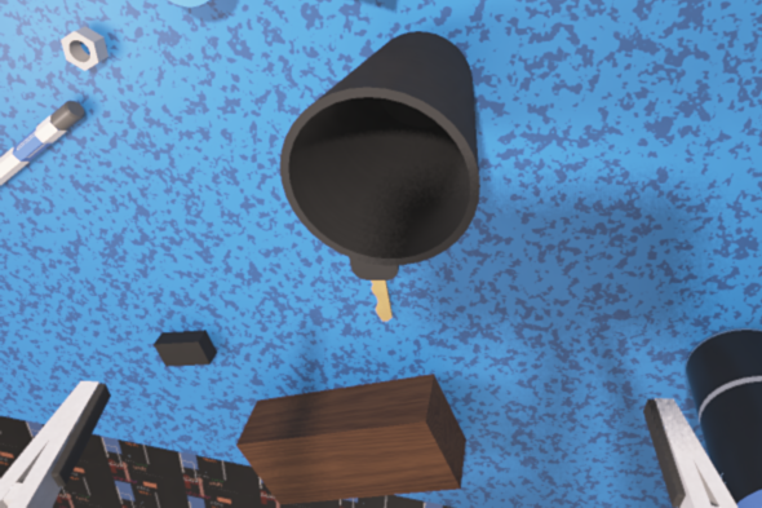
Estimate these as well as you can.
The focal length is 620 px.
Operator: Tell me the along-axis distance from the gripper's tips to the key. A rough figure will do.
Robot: 17 centimeters.
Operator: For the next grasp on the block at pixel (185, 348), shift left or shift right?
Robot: Left.
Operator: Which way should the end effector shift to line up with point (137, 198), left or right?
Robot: Left.
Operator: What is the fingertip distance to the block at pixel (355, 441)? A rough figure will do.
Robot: 26 centimeters.
